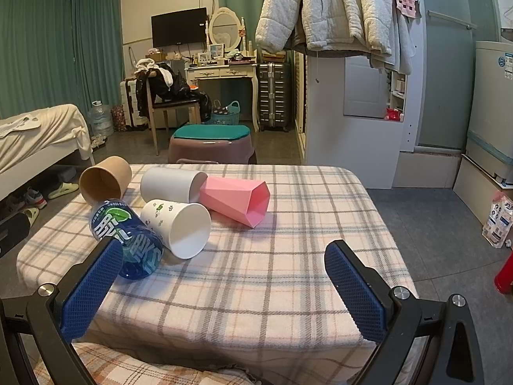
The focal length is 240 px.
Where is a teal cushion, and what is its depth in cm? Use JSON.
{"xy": [211, 132], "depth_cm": 96.6}
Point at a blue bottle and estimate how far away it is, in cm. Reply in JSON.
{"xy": [127, 241], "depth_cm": 23.9}
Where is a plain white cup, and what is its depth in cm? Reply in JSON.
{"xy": [172, 183], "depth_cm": 36.7}
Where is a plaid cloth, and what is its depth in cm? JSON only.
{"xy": [265, 279], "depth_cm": 26.0}
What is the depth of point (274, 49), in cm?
94.5
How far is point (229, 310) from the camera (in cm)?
22.4
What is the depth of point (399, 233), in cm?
94.9
